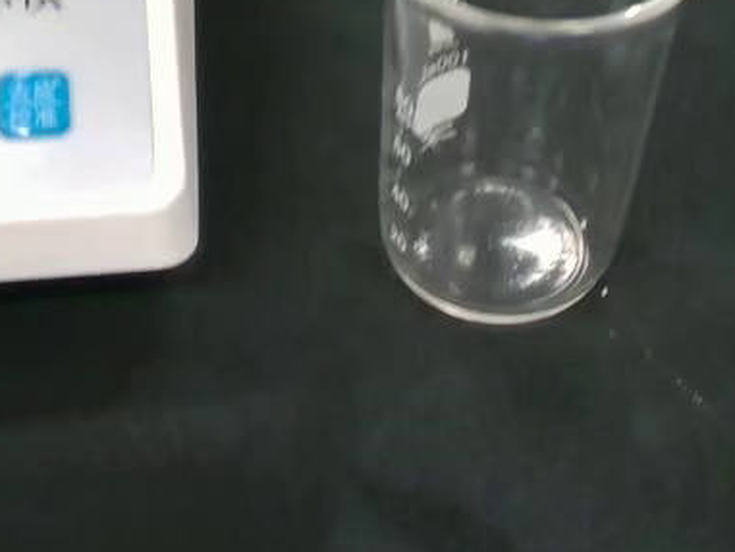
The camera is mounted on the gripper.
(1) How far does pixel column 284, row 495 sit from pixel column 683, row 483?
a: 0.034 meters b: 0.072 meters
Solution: b: 0.072 meters
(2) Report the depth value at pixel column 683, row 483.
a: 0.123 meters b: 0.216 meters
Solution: b: 0.216 meters
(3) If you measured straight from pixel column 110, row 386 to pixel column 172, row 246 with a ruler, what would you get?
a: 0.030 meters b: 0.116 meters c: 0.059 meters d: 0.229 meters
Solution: a: 0.030 meters
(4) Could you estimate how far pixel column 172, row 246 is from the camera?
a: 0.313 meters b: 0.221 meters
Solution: b: 0.221 meters
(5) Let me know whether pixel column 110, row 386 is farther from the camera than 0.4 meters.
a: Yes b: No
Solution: b: No
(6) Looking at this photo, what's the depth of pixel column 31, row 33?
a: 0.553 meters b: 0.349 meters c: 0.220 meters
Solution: c: 0.220 meters
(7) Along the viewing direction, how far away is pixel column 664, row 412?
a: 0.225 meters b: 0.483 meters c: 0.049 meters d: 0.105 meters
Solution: a: 0.225 meters
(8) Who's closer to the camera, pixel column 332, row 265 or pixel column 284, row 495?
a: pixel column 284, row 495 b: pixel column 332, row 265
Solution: a: pixel column 284, row 495
